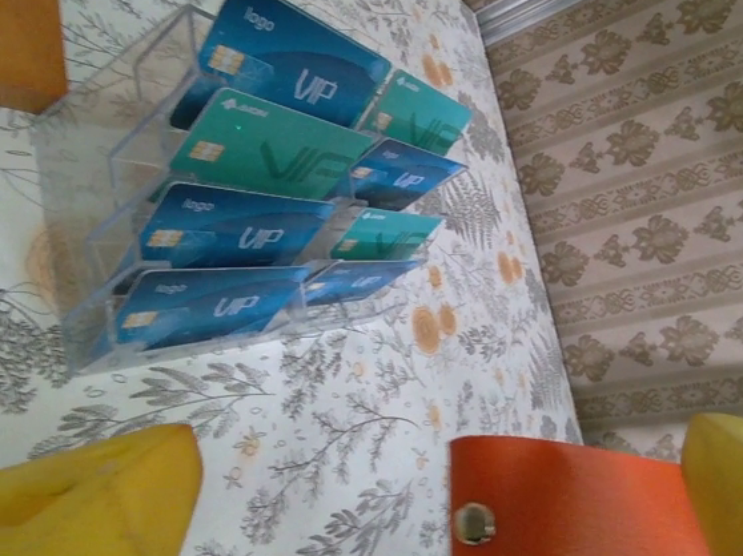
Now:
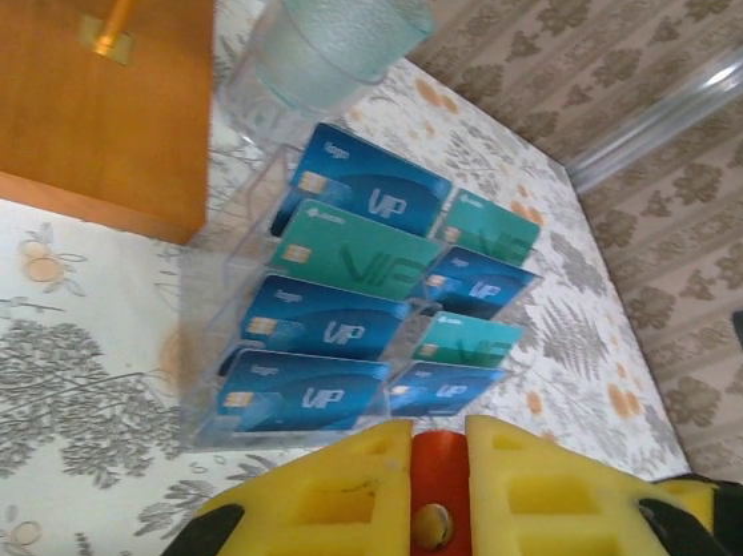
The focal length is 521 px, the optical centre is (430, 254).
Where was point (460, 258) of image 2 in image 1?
[390, 151]
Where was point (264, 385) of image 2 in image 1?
[170, 302]
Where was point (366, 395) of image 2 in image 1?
[282, 297]
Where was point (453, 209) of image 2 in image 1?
[387, 93]
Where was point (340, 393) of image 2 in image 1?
[255, 298]
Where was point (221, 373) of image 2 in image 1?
[117, 291]
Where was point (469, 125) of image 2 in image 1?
out of view
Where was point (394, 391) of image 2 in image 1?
[310, 288]
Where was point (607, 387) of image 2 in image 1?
[497, 255]
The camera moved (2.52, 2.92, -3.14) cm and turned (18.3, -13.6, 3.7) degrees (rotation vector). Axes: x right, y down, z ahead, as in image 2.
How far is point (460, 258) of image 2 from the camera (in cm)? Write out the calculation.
Match in image 1: (390, 151)
Lens distortion: small
With the camera's turn undone = (390, 151) rotated by (-18.3, 13.6, -3.7) degrees = (514, 318)
Disparity in y = 318 − 258 = 60 px
Pixels from centre = 318 − 254 = 64 px
Depth = (focal length × move down − pixels from centre × move ahead) / disparity = (521 × 2.92 − 64 × (-3.14)) / 60 = (1521.32 − (-200.96)) / 60 = 1722.28 / 60 = 28.7 cm
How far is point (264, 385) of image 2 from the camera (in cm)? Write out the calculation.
Match in image 1: (170, 302)
Lens distortion: small
With the camera's turn undone = (170, 302) rotated by (-18.3, 13.6, -3.7) degrees = (305, 483)
Disparity in y = 483 − 385 = 98 px
Pixels from centre = 483 − 254 = 229 px
Depth = (focal length × move down − pixels from centre × move ahead) / disparity = (521 × 2.92 − 229 × (-3.14)) / 98 = (1521.32 − (-719.06)) / 98 = 2240.38 / 98 = 22.9 cm
